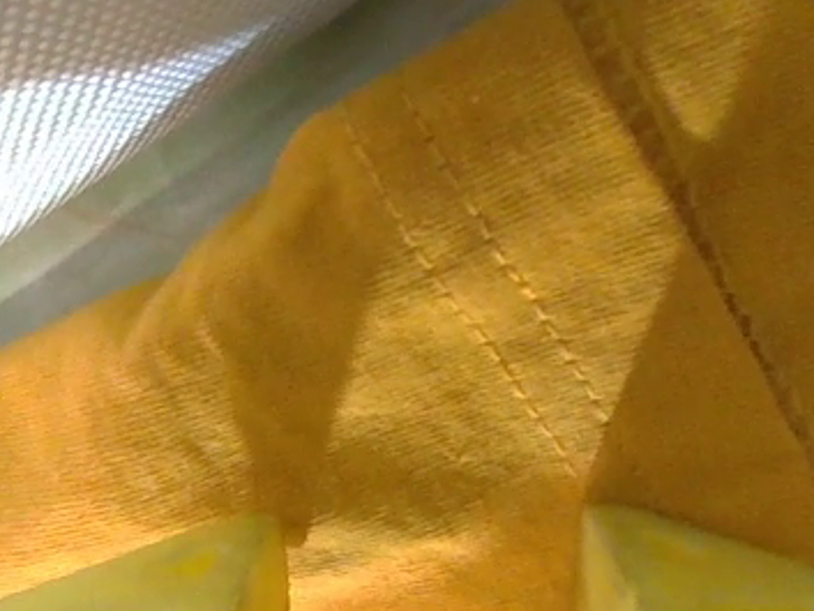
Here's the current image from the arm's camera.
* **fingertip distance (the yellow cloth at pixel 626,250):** 39 millimetres
